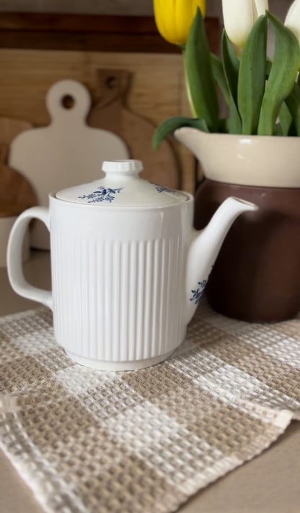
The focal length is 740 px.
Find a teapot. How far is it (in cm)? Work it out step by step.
Position in the image: (122, 265)
Edge pixels: (63, 347), (176, 192)
Apparent span = √((176 − 63)² + (347 − 192)²) = 192 px
Real span ≈ 16.9 cm
Distance = focal length × real span / apparent span = 740 × 16.9 / 192 = 65.1 cm
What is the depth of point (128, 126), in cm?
97.9
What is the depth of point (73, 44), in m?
0.962
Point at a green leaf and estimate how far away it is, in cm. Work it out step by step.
Position in the image: (201, 74)
Edge pixels: (197, 9), (210, 130)
Apparent span = √((210 − 197)² + (130 − 9)²) = 122 px
Real span ≈ 12.4 cm
Distance = focal length × real span / apparent span = 740 × 12.4 / 122 = 75.2 cm
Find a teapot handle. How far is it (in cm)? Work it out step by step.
Position in the image: (17, 256)
Edge pixels: (24, 211), (27, 298)
Apparent span = √((27 − 24)² + (298 − 211)²) = 87 px
Real span ≈ 8.5 cm
Distance = focal length × real span / apparent span = 740 × 8.5 / 87 = 72.3 cm
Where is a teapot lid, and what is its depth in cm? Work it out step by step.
Position in the image: (122, 188)
Edge pixels: (58, 193), (189, 196)
Apparent span = √((189 − 58)² + (196 − 193)²) = 131 px
Real span ≈ 11.5 cm
Distance = focal length × real span / apparent span = 740 × 11.5 / 131 = 65.0 cm
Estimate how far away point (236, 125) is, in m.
0.748
